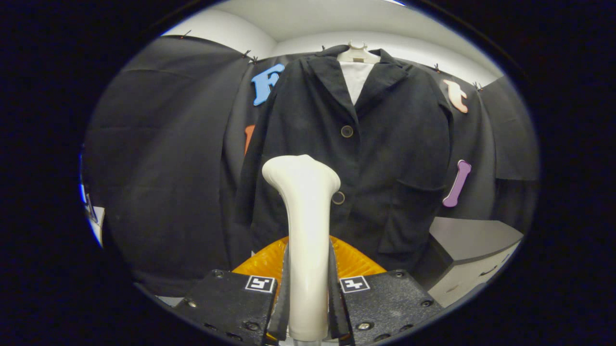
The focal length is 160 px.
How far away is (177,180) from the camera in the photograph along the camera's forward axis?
64.0cm

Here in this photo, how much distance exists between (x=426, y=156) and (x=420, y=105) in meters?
0.124

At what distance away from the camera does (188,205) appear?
0.712m

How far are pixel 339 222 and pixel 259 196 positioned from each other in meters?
0.153

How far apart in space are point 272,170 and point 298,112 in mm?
186

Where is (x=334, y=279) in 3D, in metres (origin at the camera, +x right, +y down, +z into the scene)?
(0.013, 0.066, 0.072)

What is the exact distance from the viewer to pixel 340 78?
26.7 cm

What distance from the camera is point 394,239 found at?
21.3cm

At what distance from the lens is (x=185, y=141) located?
0.638m

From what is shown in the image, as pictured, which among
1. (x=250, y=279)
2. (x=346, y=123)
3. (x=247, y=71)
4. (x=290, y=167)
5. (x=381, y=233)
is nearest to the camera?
(x=250, y=279)

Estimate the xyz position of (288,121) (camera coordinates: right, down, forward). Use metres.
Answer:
(-0.045, -0.126, 0.280)

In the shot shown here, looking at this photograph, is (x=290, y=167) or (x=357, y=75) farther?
(x=357, y=75)

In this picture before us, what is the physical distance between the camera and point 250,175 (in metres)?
0.301

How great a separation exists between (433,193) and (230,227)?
3.931ft

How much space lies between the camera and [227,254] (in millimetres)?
1008

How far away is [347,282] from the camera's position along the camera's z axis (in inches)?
2.50

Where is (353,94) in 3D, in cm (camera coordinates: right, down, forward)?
(8.1, -18.9, 25.7)

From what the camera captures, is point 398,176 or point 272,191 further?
point 272,191

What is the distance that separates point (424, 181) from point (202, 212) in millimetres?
1078

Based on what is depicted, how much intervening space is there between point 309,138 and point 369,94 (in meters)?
0.149

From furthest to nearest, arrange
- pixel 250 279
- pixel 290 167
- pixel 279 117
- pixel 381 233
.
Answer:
pixel 279 117 > pixel 381 233 > pixel 290 167 > pixel 250 279

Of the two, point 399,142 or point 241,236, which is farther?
point 241,236

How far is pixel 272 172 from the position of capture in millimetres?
151
